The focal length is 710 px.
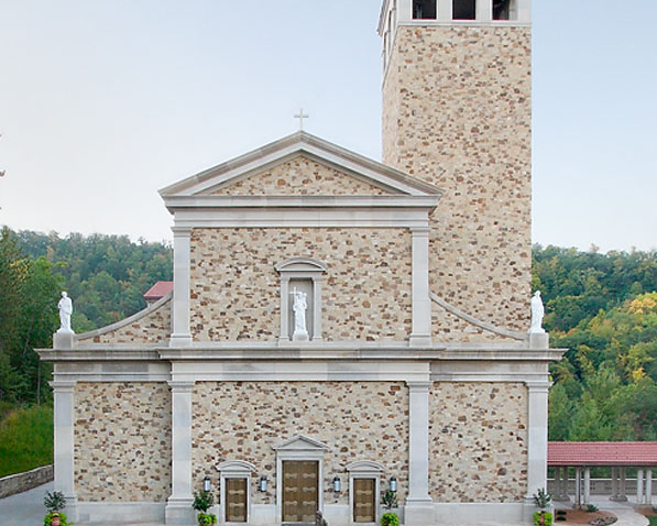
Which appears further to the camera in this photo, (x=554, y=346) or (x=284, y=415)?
(x=554, y=346)

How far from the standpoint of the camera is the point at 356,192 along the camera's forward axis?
23.2 meters

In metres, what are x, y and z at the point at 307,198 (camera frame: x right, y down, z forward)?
(-0.68, -2.06, 22.80)

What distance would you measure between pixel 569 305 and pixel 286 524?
56.4 meters

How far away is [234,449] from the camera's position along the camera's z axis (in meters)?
22.2

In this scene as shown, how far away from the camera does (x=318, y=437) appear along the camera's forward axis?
2239cm

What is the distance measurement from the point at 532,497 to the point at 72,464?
1480 cm

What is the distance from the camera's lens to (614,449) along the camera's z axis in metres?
26.0

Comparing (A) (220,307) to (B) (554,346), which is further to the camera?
(B) (554,346)

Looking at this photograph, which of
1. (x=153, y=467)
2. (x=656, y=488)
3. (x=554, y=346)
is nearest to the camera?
(x=153, y=467)

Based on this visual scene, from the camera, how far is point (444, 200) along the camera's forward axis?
25.5 meters

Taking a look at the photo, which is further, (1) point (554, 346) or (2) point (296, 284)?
(1) point (554, 346)

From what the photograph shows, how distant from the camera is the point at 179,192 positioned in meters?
22.8

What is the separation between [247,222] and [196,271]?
7.42ft

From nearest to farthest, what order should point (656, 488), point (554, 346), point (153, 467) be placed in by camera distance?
point (153, 467), point (656, 488), point (554, 346)

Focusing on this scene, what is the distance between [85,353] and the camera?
22.4 meters

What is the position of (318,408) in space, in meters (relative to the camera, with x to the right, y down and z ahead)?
(-0.32, 4.67, 22.50)

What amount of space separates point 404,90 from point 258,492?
1473 centimetres

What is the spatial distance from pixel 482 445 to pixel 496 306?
495 cm

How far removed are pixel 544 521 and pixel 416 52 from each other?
16.5m

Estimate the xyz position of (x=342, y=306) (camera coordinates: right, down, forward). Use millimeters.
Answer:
(456, 1406, 22817)

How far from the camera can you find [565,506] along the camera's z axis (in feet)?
83.5

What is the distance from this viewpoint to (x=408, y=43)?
84.6 feet
